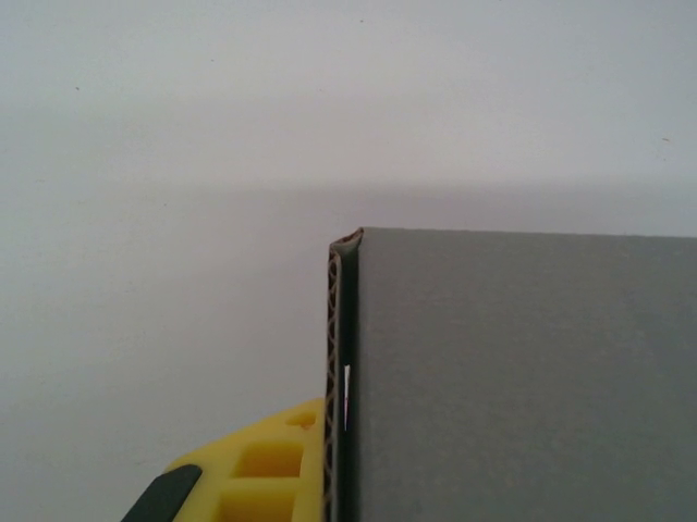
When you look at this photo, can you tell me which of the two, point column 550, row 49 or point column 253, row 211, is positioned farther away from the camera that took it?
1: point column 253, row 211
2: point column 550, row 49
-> 2
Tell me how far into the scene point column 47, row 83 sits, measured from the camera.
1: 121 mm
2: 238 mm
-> 2
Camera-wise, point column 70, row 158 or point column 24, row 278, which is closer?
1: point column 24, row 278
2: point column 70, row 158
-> 1
